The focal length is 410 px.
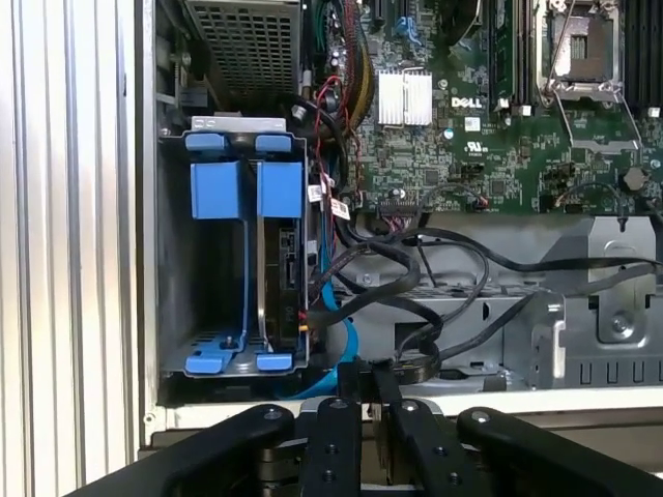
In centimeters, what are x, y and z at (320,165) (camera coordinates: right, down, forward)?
(-0.7, -6.1, 28.3)

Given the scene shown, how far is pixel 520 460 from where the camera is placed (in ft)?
0.282

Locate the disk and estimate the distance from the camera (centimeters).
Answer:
(283, 274), 20.2 centimeters

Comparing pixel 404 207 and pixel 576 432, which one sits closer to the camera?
pixel 576 432

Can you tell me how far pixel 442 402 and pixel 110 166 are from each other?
309 millimetres

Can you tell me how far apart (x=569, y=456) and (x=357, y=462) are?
0.140 feet

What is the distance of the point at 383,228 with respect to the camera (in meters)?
0.342

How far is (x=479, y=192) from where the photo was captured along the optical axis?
1.144 ft

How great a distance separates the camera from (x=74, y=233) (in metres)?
0.331

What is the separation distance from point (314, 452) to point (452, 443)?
0.029 m

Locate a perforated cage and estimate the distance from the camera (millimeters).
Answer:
(249, 41), 221 millimeters

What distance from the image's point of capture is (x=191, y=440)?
9.1 cm

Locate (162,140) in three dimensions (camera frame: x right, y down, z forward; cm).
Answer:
(-7.9, -5.3, 19.0)

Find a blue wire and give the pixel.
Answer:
(352, 337)

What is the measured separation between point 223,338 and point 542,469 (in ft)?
0.627

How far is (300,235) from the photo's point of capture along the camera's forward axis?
205mm

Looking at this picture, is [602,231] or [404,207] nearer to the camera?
[602,231]

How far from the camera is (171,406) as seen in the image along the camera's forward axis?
18.1cm

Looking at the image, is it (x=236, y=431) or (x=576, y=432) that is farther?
(x=576, y=432)

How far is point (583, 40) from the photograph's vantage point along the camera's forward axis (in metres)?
0.354
